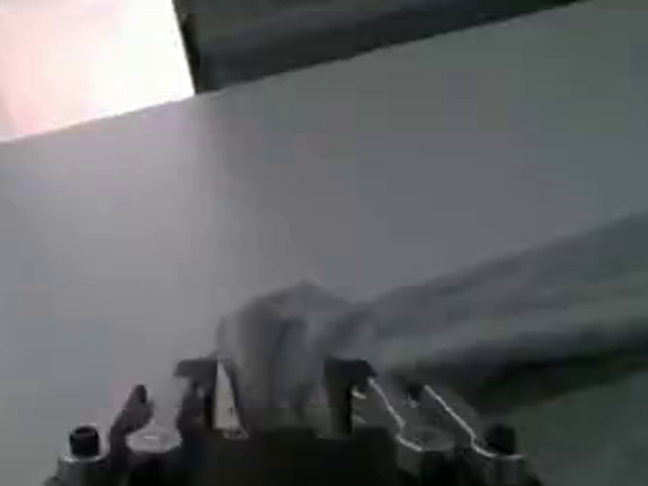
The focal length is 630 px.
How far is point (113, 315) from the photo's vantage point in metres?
0.32

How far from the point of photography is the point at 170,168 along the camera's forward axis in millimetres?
479

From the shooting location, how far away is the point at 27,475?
0.24 metres

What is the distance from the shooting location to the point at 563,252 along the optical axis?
31.4 centimetres

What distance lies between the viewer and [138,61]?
1645 millimetres

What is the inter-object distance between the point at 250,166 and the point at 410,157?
0.376ft

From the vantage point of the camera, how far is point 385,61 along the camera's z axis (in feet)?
2.02

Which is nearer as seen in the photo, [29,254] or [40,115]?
[29,254]

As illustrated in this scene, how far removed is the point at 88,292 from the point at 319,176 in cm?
17.0

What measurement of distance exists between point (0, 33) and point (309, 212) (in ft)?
5.01

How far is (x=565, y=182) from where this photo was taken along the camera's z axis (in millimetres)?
374

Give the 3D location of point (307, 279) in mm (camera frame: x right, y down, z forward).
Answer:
(-9, 18, 326)

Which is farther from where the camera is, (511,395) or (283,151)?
(283,151)

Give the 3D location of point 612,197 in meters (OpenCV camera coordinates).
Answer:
(0.150, -0.025, 0.354)

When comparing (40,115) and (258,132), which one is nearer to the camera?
(258,132)

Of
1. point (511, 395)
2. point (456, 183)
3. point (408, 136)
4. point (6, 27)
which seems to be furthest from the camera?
point (6, 27)

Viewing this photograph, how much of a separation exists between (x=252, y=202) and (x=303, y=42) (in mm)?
1154

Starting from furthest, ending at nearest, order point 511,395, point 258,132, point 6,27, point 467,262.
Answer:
1. point 6,27
2. point 258,132
3. point 467,262
4. point 511,395

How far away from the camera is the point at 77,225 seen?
419 millimetres

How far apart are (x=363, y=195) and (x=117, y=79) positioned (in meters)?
1.45

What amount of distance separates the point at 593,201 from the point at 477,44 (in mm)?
310

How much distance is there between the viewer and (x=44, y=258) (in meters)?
0.39

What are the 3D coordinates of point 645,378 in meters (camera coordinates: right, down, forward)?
(0.114, 0.048, 0.245)
